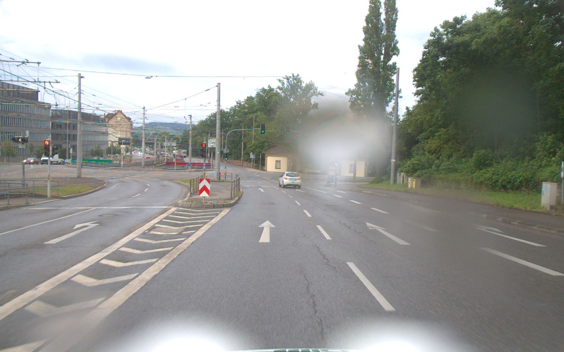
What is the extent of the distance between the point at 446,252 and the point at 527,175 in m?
15.9

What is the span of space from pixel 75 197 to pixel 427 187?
79.4 ft

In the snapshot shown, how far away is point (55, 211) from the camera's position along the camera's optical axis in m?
18.3

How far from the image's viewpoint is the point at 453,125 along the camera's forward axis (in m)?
44.7

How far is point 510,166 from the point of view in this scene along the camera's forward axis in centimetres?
2512

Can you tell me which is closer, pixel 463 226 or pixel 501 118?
pixel 463 226

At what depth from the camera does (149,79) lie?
44.1 metres

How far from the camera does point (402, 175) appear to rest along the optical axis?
45516 millimetres

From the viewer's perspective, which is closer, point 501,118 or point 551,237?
point 551,237

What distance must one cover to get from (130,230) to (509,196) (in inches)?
711

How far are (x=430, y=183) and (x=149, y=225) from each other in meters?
28.5

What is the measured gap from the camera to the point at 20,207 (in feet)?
66.2

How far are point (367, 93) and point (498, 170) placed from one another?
3038cm

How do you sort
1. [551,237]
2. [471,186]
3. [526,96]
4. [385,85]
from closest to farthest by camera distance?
[551,237], [471,186], [526,96], [385,85]

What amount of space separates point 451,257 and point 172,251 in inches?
212

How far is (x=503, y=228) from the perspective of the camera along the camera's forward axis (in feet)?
47.0

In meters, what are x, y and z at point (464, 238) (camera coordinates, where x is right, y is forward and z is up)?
(4.42, 11.81, -1.56)

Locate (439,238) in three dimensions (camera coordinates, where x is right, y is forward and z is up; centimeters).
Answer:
(382, 1188, -155)

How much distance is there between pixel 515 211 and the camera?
18739 mm

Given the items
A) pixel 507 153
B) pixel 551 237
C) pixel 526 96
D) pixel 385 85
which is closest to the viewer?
pixel 551 237

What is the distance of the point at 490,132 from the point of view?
33.1 m

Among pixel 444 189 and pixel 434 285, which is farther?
pixel 444 189

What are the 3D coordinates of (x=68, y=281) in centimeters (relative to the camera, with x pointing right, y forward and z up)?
(-304, 663, -144)
